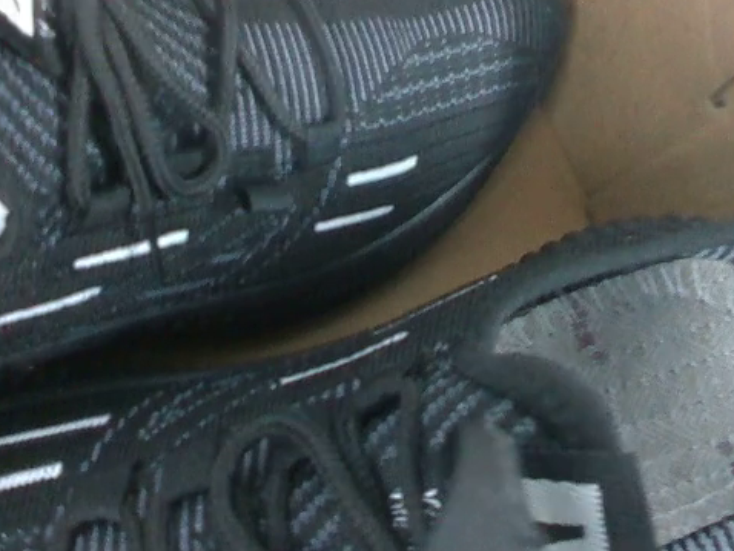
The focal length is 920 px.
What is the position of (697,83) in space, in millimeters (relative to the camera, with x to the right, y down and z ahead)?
(85, -49, 242)

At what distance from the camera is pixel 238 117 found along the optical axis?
0.605 ft

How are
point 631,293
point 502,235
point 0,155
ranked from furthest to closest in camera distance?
point 502,235, point 631,293, point 0,155

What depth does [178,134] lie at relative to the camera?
6.81 inches

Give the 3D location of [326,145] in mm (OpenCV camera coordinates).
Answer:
(-9, -28, 201)

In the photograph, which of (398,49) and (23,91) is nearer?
(23,91)

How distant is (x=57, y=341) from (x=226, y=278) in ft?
0.127

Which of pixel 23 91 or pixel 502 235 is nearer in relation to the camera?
pixel 23 91

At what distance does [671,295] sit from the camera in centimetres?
20.2

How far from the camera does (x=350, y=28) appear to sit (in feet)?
0.692

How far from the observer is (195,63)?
0.179 metres

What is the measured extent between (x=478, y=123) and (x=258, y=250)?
7.3 cm

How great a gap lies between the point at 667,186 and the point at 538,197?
4.0 cm

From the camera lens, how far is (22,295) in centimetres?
16.6

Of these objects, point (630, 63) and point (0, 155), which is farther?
point (630, 63)

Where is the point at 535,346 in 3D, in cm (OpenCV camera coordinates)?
(3.7, 1.5, 20.3)

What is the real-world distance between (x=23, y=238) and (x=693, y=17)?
17.2cm

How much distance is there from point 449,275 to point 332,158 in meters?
0.078

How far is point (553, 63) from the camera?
273mm

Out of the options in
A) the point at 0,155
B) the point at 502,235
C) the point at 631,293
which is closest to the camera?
the point at 0,155

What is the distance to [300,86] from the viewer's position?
7.75 inches

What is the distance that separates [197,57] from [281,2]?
0.102 feet

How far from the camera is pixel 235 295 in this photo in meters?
0.218
